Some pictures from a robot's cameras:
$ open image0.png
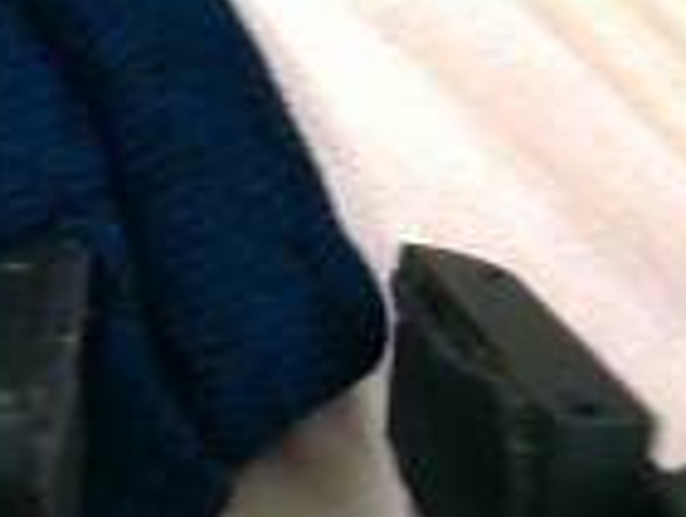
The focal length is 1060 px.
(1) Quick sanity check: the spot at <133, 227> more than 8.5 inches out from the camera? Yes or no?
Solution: no
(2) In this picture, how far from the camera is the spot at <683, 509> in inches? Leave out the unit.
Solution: 2.8
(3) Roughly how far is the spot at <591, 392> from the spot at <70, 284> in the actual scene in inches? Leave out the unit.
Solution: 1.6
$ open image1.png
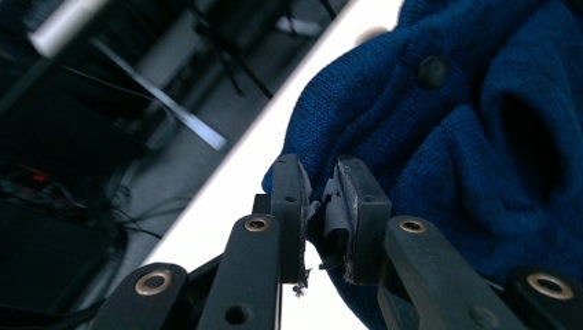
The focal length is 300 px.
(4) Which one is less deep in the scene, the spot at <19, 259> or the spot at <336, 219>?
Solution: spot at <336, 219>
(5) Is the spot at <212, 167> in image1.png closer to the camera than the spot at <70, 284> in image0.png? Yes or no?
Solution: no
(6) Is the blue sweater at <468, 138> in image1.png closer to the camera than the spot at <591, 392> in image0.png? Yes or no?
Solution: no
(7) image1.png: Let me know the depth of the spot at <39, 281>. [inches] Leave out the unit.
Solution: 48.7
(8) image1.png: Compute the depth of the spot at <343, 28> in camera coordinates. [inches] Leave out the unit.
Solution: 17.8
